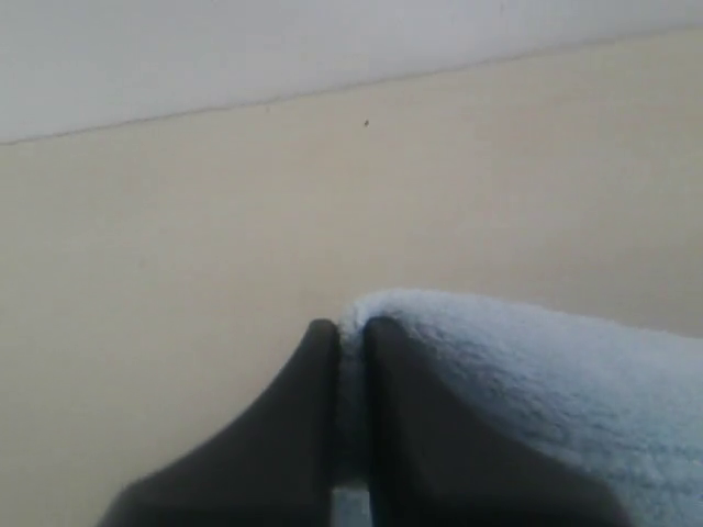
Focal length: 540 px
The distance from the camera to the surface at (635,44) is 445mm.
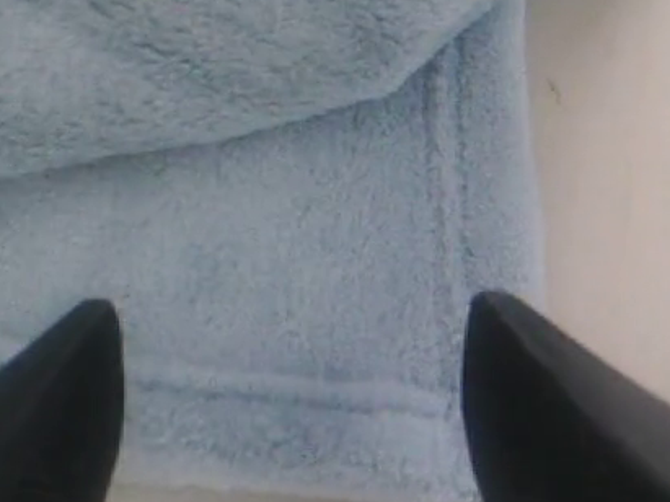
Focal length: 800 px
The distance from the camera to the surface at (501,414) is 109mm.
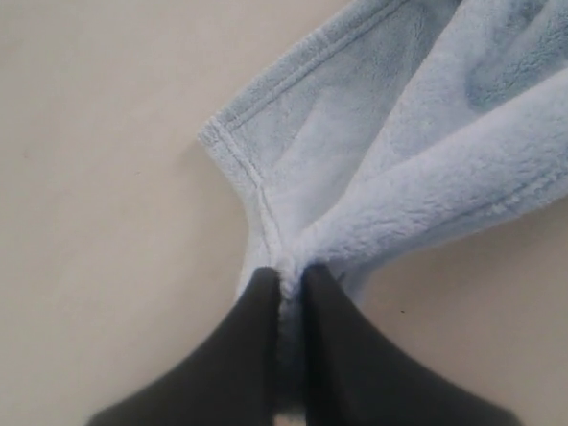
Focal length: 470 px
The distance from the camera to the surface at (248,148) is 337mm.
